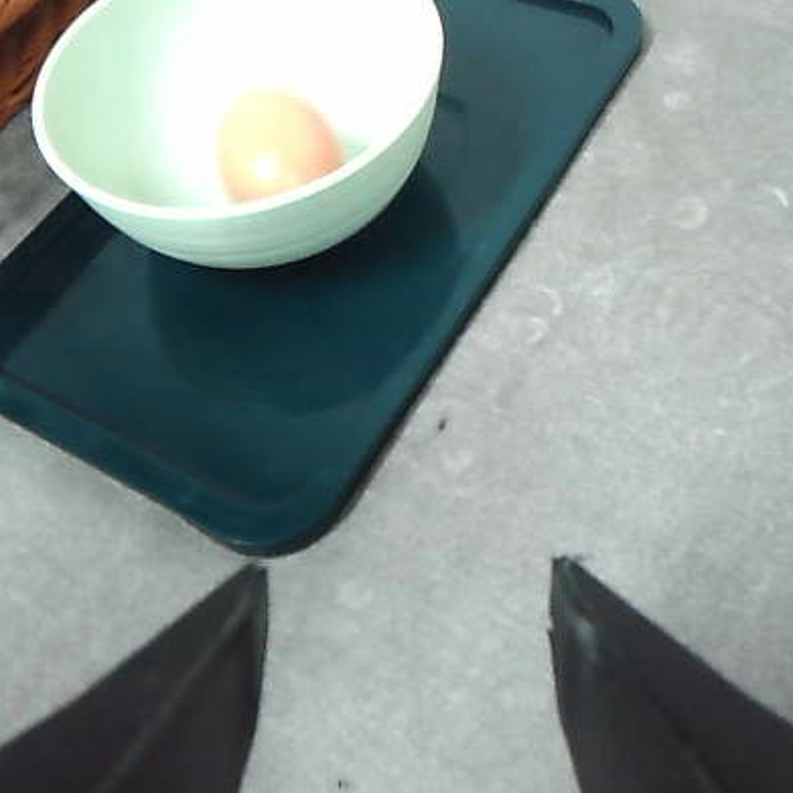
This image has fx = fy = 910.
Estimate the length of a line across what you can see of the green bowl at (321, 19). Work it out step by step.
True size ≈ 12.7 cm
Opposite edges: (33, 101), (435, 101)
Size in pixels = 435 − 33 = 402 px
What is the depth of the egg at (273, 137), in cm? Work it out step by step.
True size ≈ 3.9 cm
Opposite edges: (220, 156), (324, 121)
Size in pixels = √((324 − 220)² + (156 − 121)²) = 110 px
Depth = focal length × true size / size in pixels = 910 × 3.9 / 110 = 32.3 cm
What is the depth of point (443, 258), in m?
0.318
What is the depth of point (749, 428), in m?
0.275
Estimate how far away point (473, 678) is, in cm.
24.6
